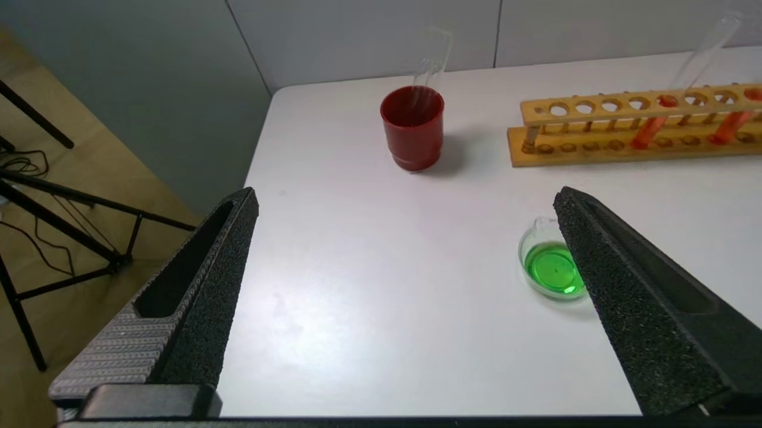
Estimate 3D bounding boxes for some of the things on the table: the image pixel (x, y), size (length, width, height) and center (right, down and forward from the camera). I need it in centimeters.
dark red cup: [412, 116], [8.5, 7.8, 9.2], [4.5, -11.0, 52.4] cm

